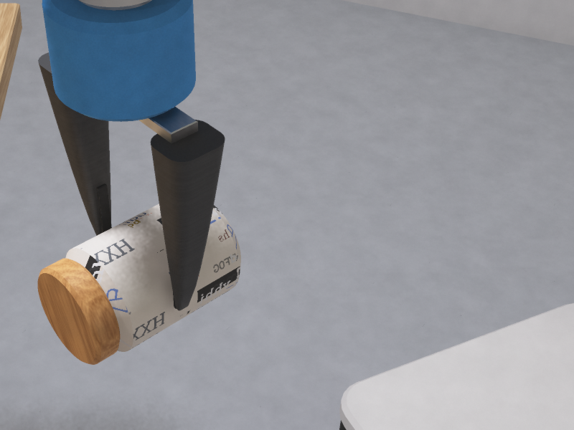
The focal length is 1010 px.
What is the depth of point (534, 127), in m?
2.59
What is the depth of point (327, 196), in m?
2.31
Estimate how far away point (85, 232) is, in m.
2.15
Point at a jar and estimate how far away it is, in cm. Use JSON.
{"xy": [129, 285], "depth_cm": 50.8}
